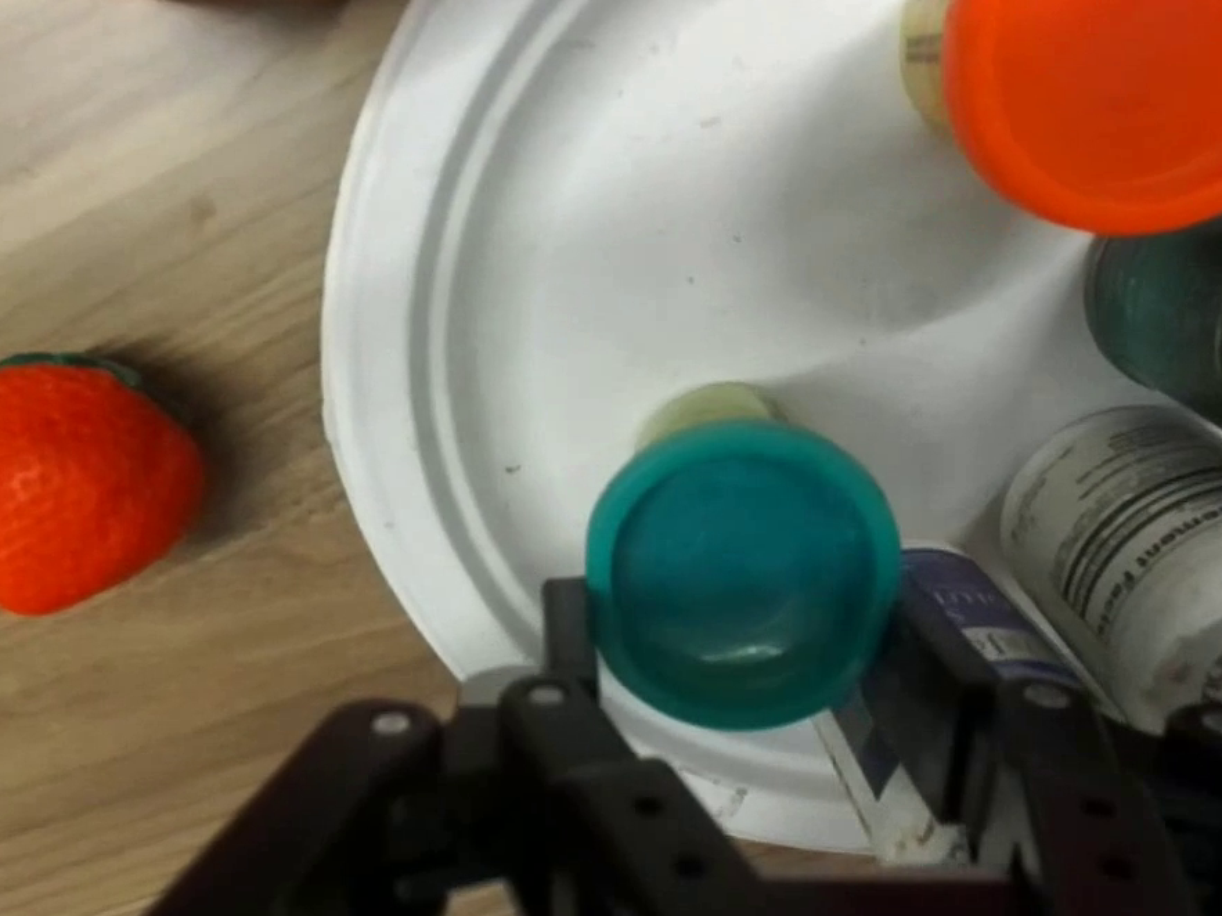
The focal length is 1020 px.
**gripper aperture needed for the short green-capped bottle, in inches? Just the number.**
1.9

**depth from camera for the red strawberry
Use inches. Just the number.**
7.0

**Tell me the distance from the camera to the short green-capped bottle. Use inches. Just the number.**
6.3

